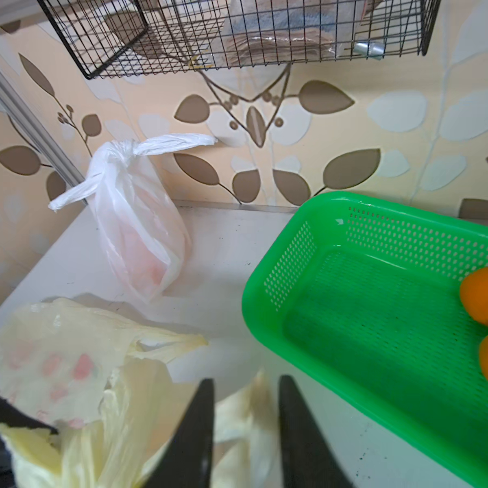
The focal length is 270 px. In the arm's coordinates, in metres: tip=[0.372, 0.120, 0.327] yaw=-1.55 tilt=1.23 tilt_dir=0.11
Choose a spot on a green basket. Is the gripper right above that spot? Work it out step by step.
Green basket: pixel (352, 306)
Going straight down, the gripper lands at: (310, 481)
Offset right in the picture ≈ 0.097 m
Offset up in the picture ≈ 0.197 m
Picture right, in the arm's axes = (cos(yaw), sin(yaw)) = (cos(-1.55), sin(-1.55)) = (0.021, -1.000)
Picture up, in the arm's axes = (-sin(yaw), cos(yaw)) = (1.000, 0.021)
Move = offset right × picture right + offset up × picture up = 0.097 × (0.021, -1.000) + 0.197 × (1.000, 0.021) = (0.199, -0.093) m
Target = tip + move = (0.372, 0.120) + (0.199, -0.093) = (0.571, 0.027) m
Distance to move = √(0.199² + (-0.093)²) = 0.220 m
Lined up (within 0.02 m)? 0.220 ≥ 0.02, so no
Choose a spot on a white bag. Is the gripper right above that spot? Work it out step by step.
White bag: pixel (144, 236)
Going straight down, the gripper lands at: (310, 481)
Offset right in the picture ≈ -0.221 m
Offset up in the picture ≈ 0.291 m
Picture right, in the arm's axes = (cos(yaw), sin(yaw)) = (cos(-1.55), sin(-1.55)) = (0.021, -1.000)
Picture up, in the arm's axes = (-sin(yaw), cos(yaw)) = (1.000, 0.021)
Move = offset right × picture right + offset up × picture up = -0.221 × (0.021, -1.000) + 0.291 × (1.000, 0.021) = (0.286, 0.227) m
Target = tip + move = (0.372, 0.120) + (0.286, 0.227) = (0.658, 0.347) m
Distance to move = √(0.286² + 0.227²) = 0.365 m
Lined up (within 0.02 m)? 0.365 ≥ 0.02, so no
